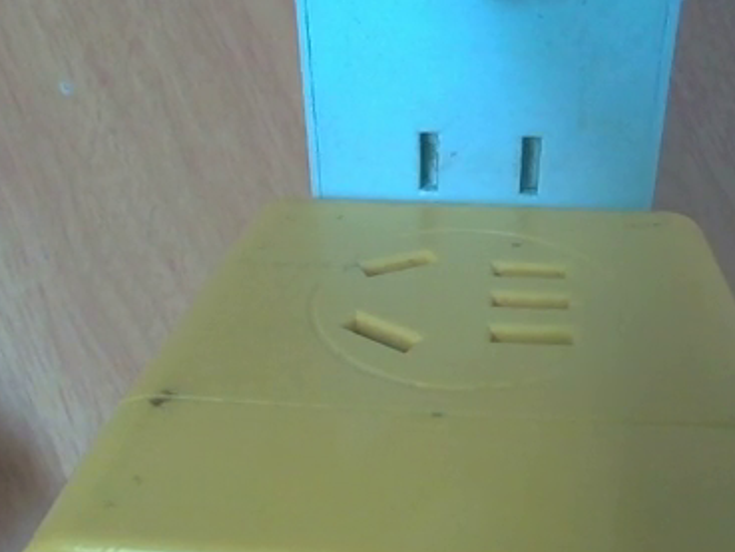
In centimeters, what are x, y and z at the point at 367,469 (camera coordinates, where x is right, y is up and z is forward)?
(0.0, -1.6, 6.4)

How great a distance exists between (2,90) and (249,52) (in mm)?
67

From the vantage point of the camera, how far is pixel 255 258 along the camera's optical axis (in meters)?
0.095

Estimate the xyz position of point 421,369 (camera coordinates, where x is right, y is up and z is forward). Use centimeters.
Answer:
(0.5, -0.9, 7.5)

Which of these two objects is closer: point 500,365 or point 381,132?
point 500,365

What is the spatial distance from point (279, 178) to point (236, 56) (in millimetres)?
38

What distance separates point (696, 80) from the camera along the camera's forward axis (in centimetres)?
24.6

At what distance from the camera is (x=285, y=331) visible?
8.1cm

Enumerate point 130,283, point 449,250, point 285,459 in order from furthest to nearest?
point 130,283
point 449,250
point 285,459

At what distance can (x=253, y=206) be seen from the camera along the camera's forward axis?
0.225 metres

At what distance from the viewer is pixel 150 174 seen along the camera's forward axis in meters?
0.223

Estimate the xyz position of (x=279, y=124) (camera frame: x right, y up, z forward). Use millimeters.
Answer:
(-25, 43, 228)

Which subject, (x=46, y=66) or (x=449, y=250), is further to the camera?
(x=46, y=66)

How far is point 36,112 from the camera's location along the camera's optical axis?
0.221 metres

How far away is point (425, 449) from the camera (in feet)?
0.215

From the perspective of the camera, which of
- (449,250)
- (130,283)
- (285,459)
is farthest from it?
(130,283)

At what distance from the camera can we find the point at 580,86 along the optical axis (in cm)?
9.9

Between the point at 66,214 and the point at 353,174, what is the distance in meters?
0.135

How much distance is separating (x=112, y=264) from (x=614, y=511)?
18.3 cm

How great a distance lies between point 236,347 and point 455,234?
0.112 ft

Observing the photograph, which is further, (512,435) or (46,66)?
(46,66)

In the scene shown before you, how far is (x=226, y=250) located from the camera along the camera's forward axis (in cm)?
22.3
